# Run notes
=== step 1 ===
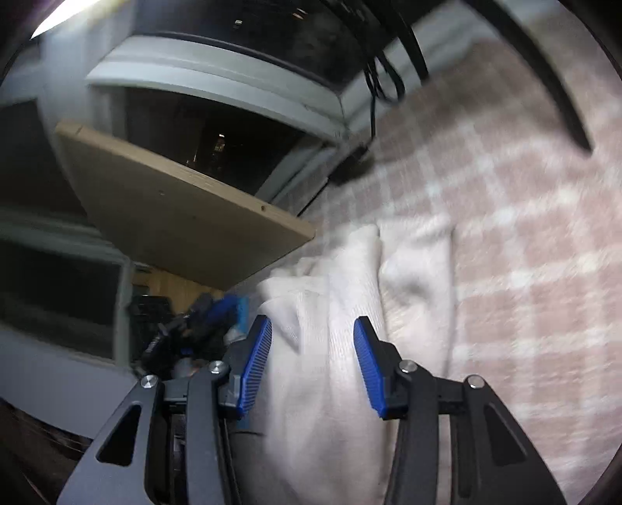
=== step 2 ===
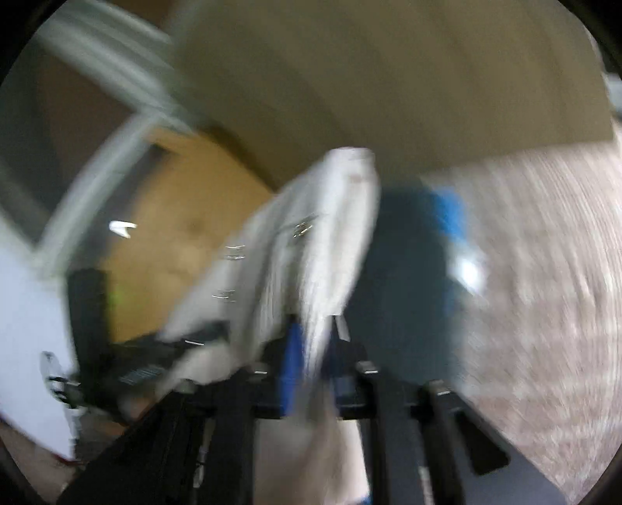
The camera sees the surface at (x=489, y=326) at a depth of 6.3in.
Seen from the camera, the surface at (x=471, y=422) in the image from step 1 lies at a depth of 1.9in.
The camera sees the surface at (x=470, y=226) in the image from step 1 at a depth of 4.4in.
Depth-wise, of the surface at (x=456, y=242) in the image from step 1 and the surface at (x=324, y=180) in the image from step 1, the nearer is the surface at (x=456, y=242) in the image from step 1.
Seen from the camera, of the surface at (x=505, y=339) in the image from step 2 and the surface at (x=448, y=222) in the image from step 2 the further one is the surface at (x=448, y=222) in the image from step 2.
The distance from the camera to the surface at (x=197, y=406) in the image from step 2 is 2.4in.
